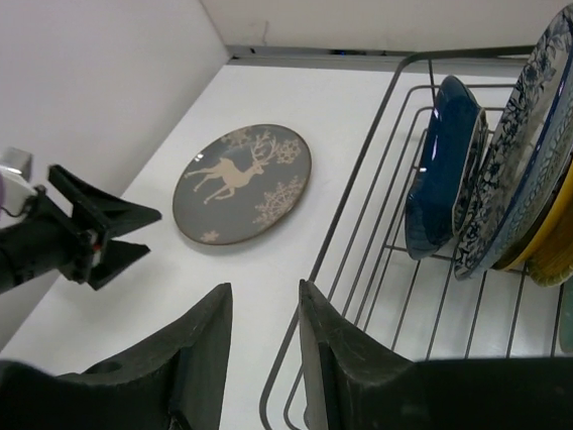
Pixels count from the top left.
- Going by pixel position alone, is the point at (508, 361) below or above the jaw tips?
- Below.
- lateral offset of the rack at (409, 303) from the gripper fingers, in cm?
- 13.7 centimetres right.
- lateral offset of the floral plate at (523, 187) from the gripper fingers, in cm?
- 15.1 centimetres right.
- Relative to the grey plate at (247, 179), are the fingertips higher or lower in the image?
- Lower.
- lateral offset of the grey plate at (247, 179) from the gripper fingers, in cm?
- 3.8 centimetres left.
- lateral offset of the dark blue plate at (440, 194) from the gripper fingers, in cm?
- 13.1 centimetres right.
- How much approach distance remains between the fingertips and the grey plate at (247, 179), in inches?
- 13.9 inches.
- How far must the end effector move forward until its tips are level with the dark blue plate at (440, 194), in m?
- 0.144 metres.
